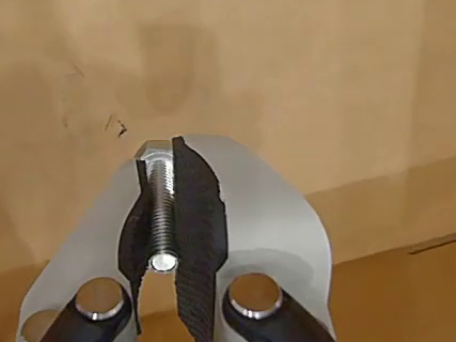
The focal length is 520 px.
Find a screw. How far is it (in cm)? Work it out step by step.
Location: (157, 154)
Edge pixels: (153, 141), (166, 273)
Apparent span = √((166 − 153)² + (273 − 141)²) = 133 px
Real span ≈ 3.2 cm
Distance from the camera = focal length × real span ÷ apparent span = 520 × 3.2 ÷ 133 = 12.5 cm
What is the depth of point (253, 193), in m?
0.104
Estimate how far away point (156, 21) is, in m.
0.143
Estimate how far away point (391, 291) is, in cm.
19.6
